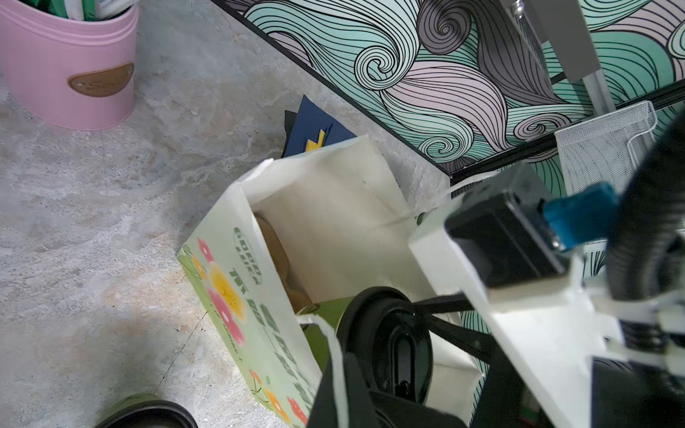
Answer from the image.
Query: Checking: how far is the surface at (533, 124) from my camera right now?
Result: 69.8 centimeters
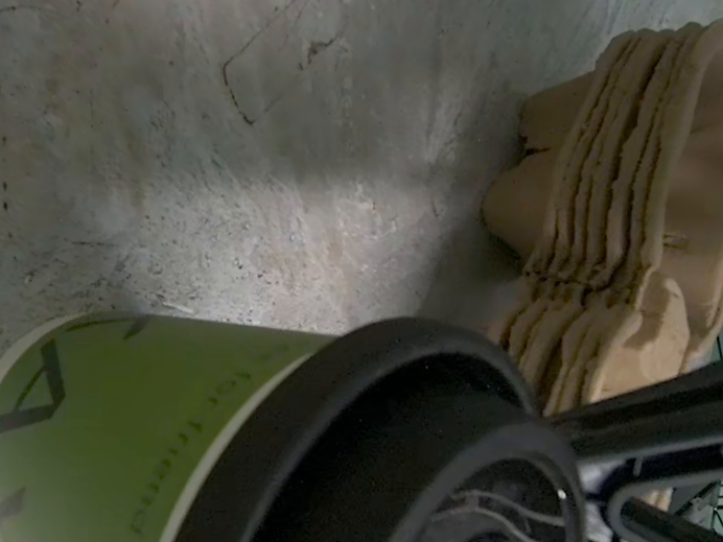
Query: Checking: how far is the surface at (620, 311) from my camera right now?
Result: 24.8 centimeters
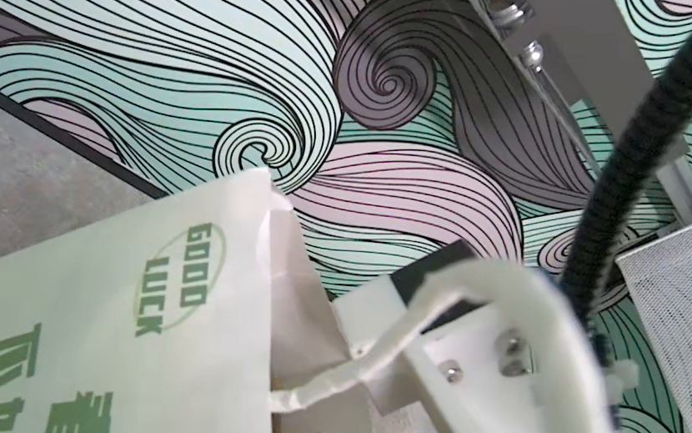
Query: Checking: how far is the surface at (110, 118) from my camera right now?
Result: 55.5 centimeters
